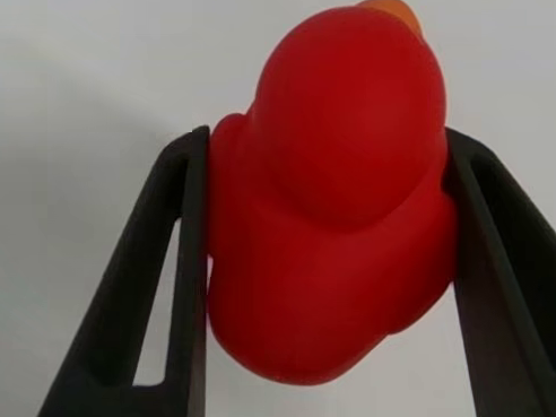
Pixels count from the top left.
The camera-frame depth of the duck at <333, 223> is 10 cm.
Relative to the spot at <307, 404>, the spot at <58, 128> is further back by 5 cm.
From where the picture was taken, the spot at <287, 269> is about 10 cm away.
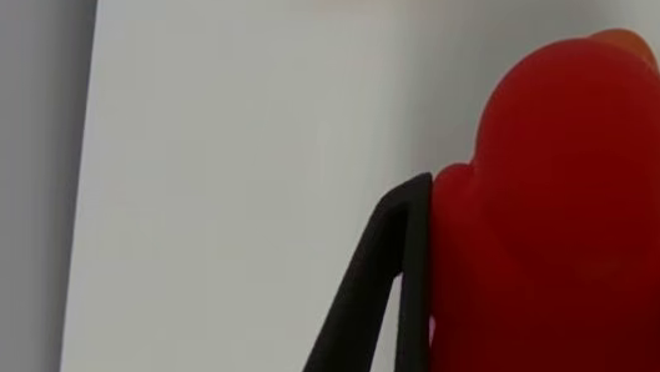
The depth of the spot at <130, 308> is 38 cm.
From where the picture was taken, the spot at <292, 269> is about 35 cm away.
